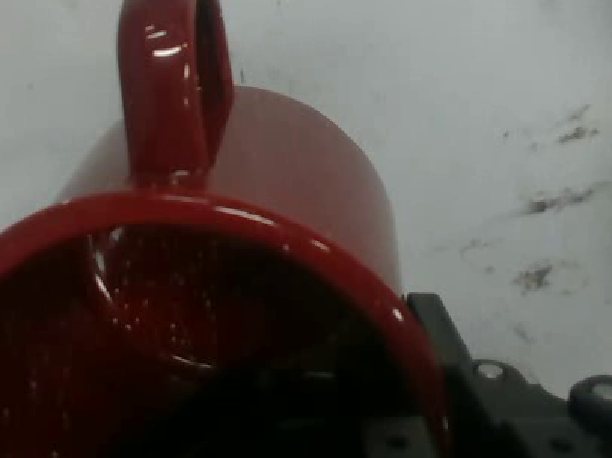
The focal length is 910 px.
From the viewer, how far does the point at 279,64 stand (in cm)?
25.0

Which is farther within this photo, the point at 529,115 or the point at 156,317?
the point at 529,115

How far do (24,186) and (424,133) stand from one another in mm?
119

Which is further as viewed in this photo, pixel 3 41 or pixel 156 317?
pixel 3 41

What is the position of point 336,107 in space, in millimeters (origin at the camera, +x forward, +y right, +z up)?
(254, 9, 34)

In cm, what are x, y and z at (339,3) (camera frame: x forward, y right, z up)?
(24.3, 0.9, 6.1)

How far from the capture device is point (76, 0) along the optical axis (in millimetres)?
247

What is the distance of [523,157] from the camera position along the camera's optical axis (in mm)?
255

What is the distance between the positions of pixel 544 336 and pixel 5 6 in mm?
182

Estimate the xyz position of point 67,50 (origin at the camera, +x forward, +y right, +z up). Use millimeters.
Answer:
(252, -68, 51)

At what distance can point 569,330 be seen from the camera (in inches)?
10.79

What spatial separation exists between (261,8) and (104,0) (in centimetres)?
4.4

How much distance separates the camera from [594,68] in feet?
0.803

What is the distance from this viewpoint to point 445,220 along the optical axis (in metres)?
0.264

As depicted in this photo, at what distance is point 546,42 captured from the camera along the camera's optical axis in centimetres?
24.3

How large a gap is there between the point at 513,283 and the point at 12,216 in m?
0.150

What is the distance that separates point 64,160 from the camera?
265 millimetres

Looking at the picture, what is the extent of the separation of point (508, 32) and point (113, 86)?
0.358 feet

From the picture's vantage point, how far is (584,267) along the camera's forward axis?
0.873 feet
